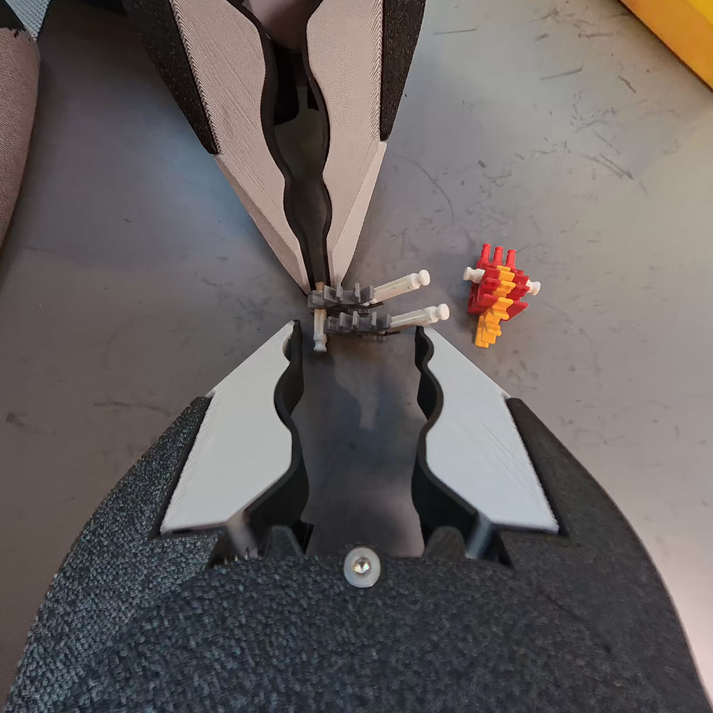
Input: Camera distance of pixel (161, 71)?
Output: I'd estimate 10.8cm.
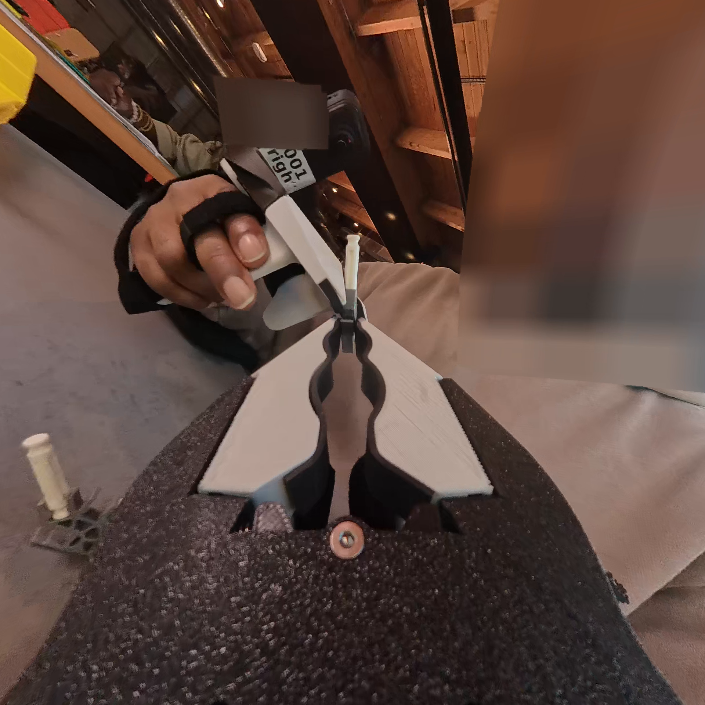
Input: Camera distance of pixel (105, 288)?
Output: I'd estimate 28.3cm.
